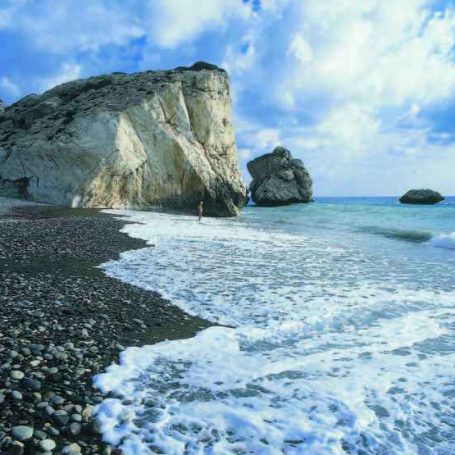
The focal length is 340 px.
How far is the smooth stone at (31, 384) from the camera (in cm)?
308.5
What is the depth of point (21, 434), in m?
2.484
